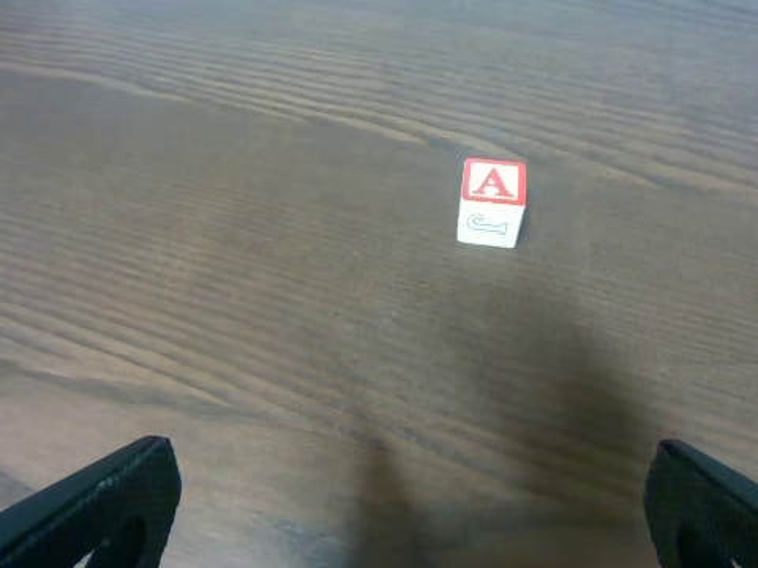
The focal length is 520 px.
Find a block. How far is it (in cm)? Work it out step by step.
Position in the image: (493, 188)
Opposite edges: (488, 245), (497, 159)
Apparent size = sqrt((497 - 488)^2 + (245 - 159)^2) = 86 px
True size ≈ 4.2 cm
Depth = focal length * true size / apparent size = 520 * 4.2 / 86 = 25.4 cm
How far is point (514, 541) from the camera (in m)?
0.182
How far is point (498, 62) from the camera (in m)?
0.357
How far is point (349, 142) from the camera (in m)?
0.308
